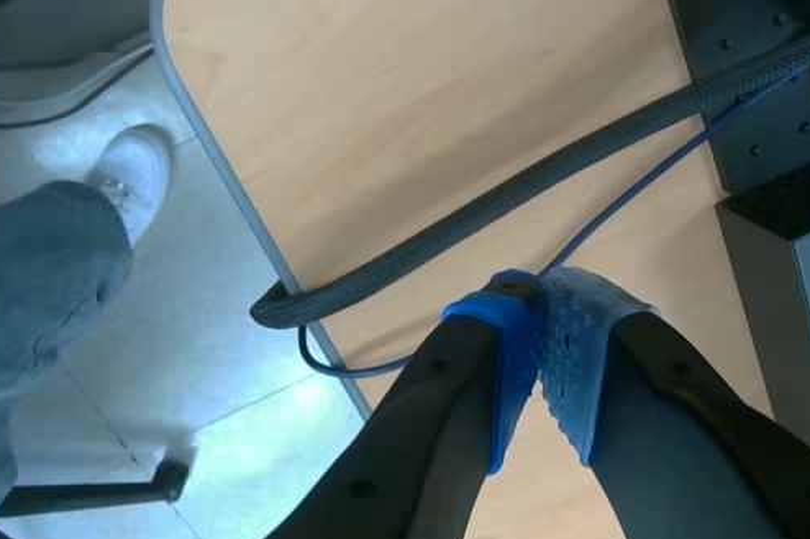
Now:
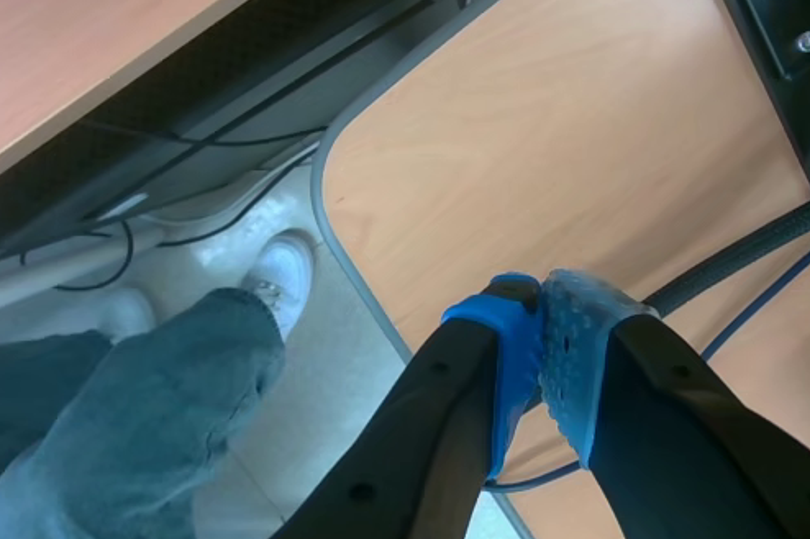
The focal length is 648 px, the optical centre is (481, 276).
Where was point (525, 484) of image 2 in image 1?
[374, 369]
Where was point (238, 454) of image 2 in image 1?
[70, 367]
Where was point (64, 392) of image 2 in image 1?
out of view
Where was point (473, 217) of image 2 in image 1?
[340, 68]
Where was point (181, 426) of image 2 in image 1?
out of view
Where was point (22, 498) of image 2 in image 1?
out of view
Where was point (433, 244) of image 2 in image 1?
[293, 96]
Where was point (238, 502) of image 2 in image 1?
[72, 421]
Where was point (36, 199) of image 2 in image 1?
out of view
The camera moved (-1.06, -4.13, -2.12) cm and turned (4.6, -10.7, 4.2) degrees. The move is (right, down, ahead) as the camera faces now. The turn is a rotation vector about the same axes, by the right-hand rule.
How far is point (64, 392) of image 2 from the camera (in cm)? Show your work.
Match in image 1: out of view, so can't triangulate
Estimated depth: about 96.9 cm
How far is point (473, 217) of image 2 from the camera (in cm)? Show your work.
Match in image 1: (340, 68)
Lens distortion: small
Corrected for the turn = (340, 68) rotated by (-4.6, 10.7, -4.2) degrees = (453, 134)
Disparity in y = 134 - 217 = -83 px
Pixels from centre = 134 - 276 = -142 px
Depth = (focal length * move down - pixels from centre * move ahead) / disparity = (648 * (-4.13) - (-142) * (-2.12)) / (-83) = (-2676.24 - 301.04) / (-83) = -2977.28 / (-83) = 35.9 cm
